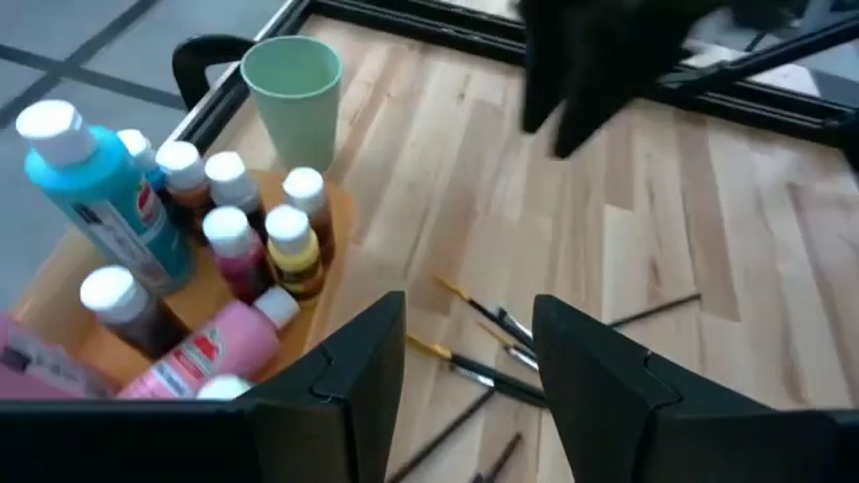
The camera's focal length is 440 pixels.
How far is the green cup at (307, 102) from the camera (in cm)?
35.1
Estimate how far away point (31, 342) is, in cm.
21.9
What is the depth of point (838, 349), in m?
0.398
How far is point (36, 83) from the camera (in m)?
1.591
